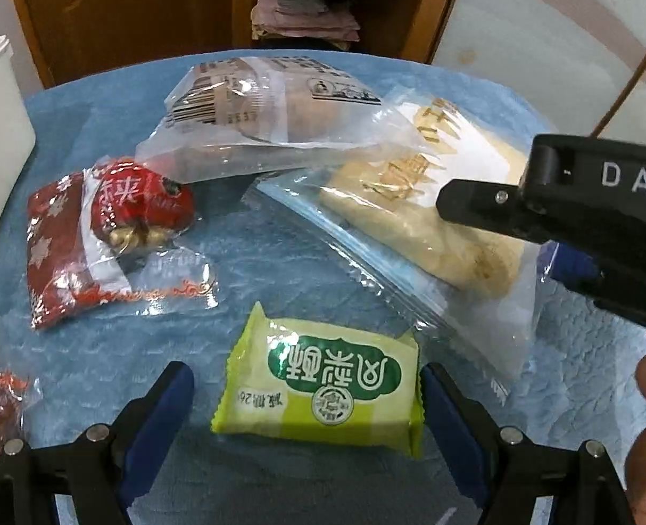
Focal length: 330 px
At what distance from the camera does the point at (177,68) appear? 195 mm
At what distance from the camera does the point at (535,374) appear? 125 mm
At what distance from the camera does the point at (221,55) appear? 209 mm
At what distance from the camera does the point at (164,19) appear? 847 mm
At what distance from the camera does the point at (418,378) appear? 106 mm
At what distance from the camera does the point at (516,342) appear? 109 mm
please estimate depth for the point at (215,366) 108 mm
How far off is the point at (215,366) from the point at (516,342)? 114 mm
